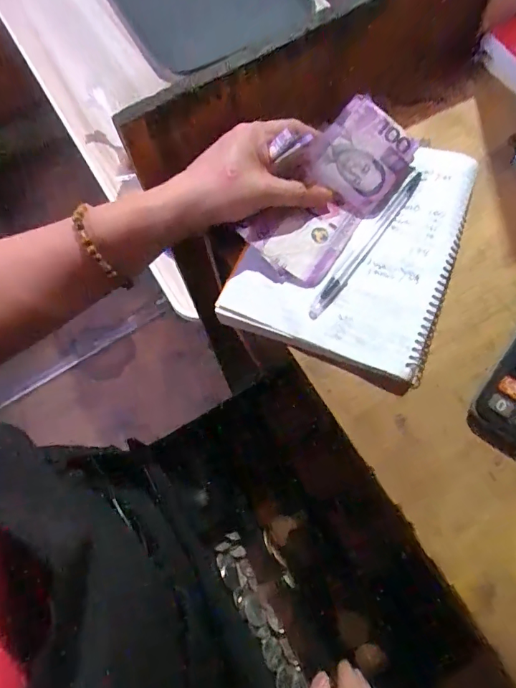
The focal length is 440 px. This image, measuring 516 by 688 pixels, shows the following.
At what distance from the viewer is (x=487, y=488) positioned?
26.9cm

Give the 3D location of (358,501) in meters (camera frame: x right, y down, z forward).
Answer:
(0.094, 0.147, 0.406)

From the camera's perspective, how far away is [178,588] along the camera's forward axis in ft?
1.28

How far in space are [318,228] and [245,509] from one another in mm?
267

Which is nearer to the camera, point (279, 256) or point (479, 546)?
point (479, 546)

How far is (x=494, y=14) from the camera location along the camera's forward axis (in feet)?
1.29

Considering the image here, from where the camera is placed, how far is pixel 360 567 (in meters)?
0.40

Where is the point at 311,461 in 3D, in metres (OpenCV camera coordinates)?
(0.052, 0.114, 0.425)

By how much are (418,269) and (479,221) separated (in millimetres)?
74

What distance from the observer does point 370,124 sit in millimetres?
344

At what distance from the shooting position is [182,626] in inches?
14.92

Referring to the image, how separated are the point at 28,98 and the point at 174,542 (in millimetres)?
738

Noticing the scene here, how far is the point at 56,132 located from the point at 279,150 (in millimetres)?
656

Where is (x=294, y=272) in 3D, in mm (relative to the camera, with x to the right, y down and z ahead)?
(27, -54, 331)

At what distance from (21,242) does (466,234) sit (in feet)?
1.09

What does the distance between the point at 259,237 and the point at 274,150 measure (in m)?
0.06

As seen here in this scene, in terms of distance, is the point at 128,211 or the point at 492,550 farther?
the point at 128,211

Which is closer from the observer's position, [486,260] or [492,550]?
[492,550]

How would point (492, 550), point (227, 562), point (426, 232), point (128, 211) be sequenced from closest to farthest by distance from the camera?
point (492, 550), point (128, 211), point (426, 232), point (227, 562)

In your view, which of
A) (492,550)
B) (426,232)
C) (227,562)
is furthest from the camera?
(227,562)

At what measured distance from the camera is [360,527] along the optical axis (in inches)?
15.81

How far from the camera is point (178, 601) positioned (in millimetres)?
386

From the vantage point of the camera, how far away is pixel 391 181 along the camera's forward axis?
0.35 meters
